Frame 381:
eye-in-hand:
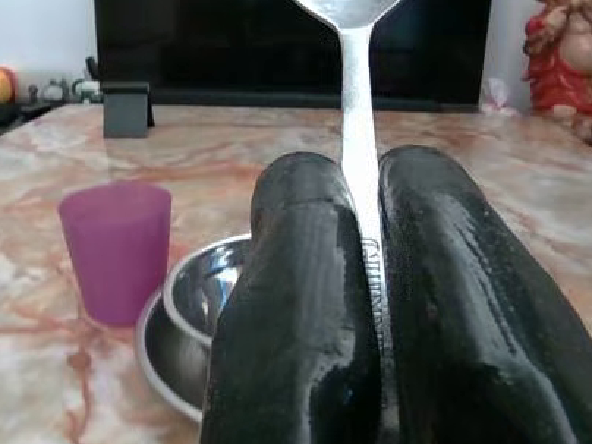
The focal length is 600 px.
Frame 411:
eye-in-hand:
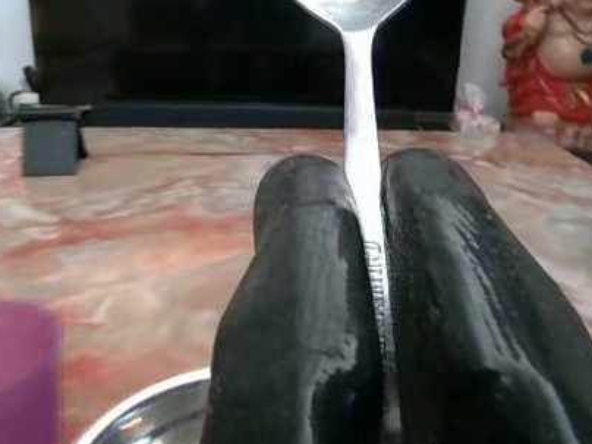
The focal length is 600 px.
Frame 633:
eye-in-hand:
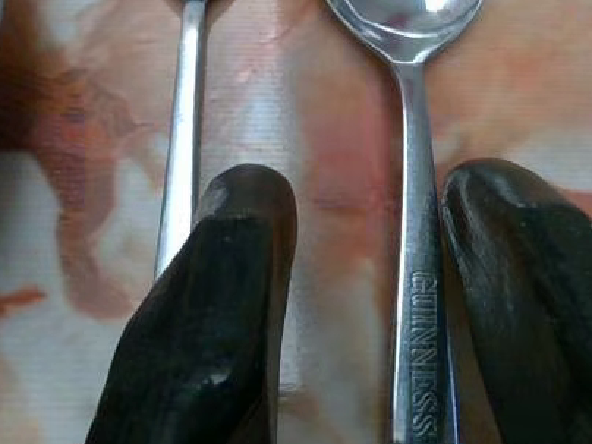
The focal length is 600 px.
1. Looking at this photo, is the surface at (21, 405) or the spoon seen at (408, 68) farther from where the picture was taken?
spoon seen at (408, 68)
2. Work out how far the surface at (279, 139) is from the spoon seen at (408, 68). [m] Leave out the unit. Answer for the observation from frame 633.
0.029
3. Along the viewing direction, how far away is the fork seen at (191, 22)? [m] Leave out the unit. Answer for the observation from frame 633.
0.115
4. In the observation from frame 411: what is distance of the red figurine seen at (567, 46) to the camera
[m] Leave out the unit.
1.205
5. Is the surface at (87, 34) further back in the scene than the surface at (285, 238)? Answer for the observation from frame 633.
Yes
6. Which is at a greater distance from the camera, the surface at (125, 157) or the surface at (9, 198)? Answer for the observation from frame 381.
surface at (125, 157)
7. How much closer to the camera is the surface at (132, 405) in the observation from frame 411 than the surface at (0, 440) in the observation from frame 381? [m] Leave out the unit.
0.050
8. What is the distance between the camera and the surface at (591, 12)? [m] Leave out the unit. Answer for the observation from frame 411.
1.205
